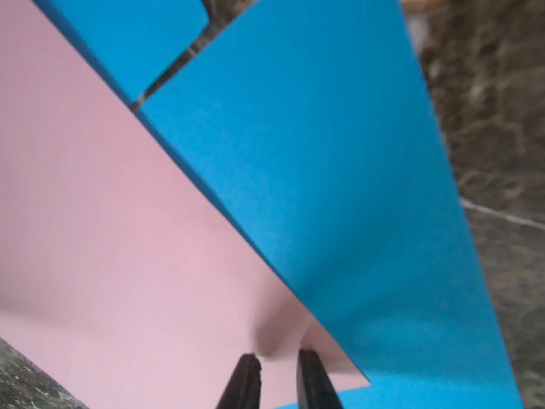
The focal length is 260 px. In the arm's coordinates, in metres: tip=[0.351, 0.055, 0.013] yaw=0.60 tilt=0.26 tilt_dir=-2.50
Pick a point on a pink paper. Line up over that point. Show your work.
Pink paper: at (64, 229)
Where the gripper would land: (280, 360)
Gap right in the picture: about -0.076 m
Gap up in the picture: about 0.045 m
Picture right, in the arm's axes = (cos(yaw), sin(yaw)) = (cos(0.60), sin(0.60)) = (0.825, 0.565)
Picture up, in the arm's axes = (-sin(yaw), cos(yaw)) = (-0.565, 0.825)
Move = gap right * picture right + gap up * picture up = -0.076 * (0.825, 0.565) + 0.045 * (-0.565, 0.825) = (-0.088, -0.006) m
Goal = tip + move = (0.351, 0.055) + (-0.088, -0.006) = (0.263, 0.049) m
Length of the move = sqrt((-0.088)^2 + (-0.006)^2) = 0.088 m
Already lined up (within 0.02 m)? 0.088 >= 0.02, so no
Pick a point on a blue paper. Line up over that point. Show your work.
Blue paper: at (131, 28)
Where the gripper would land: (280, 360)
Gap right in the picture: about -0.035 m
Gap up in the picture: about 0.098 m
Picture right, in the arm's axes = (cos(yaw), sin(yaw)) = (cos(0.60), sin(0.60)) = (0.825, 0.565)
Picture up, in the arm's axes = (-sin(yaw), cos(yaw)) = (-0.565, 0.825)
Move = gap right * picture right + gap up * picture up = -0.035 * (0.825, 0.565) + 0.098 * (-0.565, 0.825) = (-0.084, 0.061) m
Goal = tip + move = (0.351, 0.055) + (-0.084, 0.061) = (0.267, 0.116) m
Length of the move = sqrt((-0.084)^2 + 0.061^2) = 0.104 m
Already lined up (within 0.02 m)? 0.104 >= 0.02, so no
